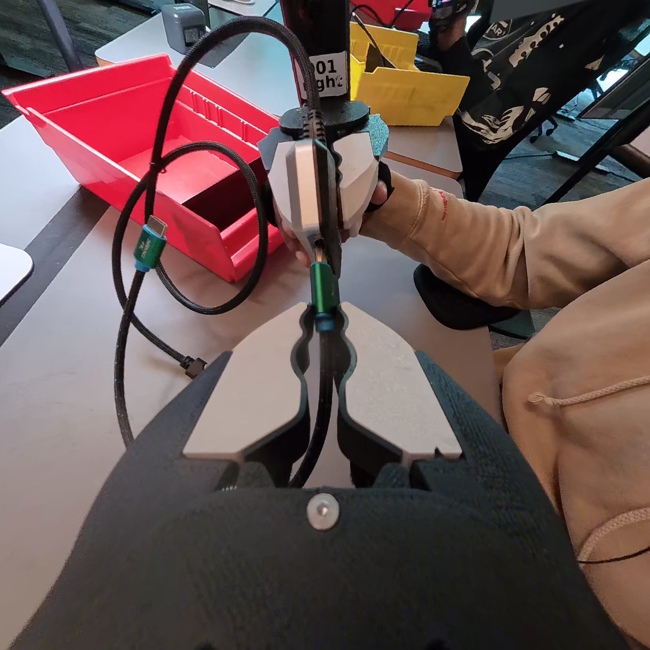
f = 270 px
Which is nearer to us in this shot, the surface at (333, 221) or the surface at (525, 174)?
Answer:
The surface at (333, 221) sits closer.
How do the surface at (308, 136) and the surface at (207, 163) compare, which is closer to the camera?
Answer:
I'd say the surface at (308, 136).
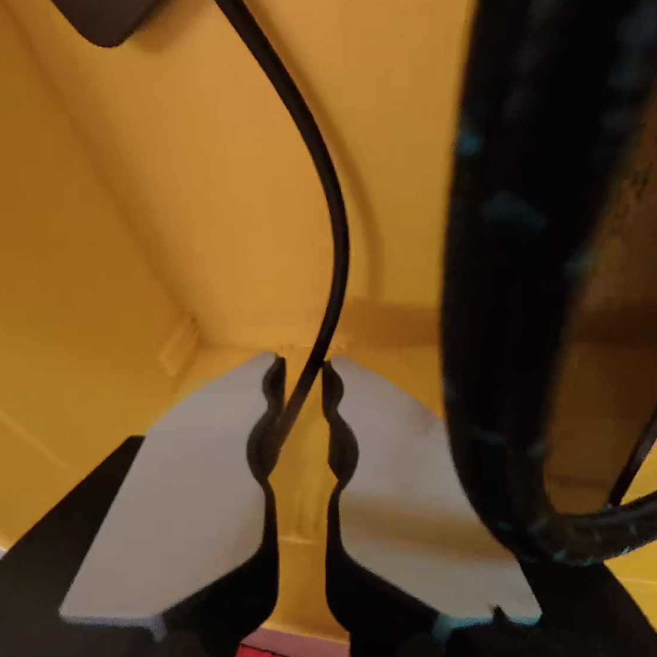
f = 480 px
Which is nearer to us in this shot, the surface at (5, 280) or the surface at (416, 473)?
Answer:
The surface at (416, 473) sits closer.
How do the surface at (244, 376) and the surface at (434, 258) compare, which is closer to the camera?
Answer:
I'd say the surface at (244, 376).
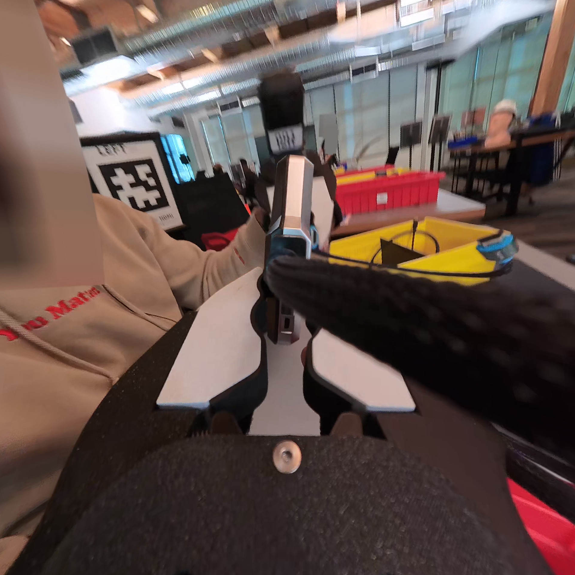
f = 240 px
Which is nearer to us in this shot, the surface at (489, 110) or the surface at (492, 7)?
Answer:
The surface at (492, 7) sits closer.
